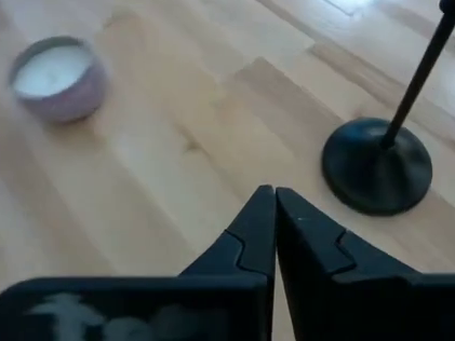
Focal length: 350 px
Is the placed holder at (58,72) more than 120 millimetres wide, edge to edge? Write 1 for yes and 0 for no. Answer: 0
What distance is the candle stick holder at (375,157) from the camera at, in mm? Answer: The depth is 219 millimetres.
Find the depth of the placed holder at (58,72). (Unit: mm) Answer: Roughly 248 millimetres.
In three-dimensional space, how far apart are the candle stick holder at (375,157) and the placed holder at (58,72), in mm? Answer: About 224 millimetres, straight-line.
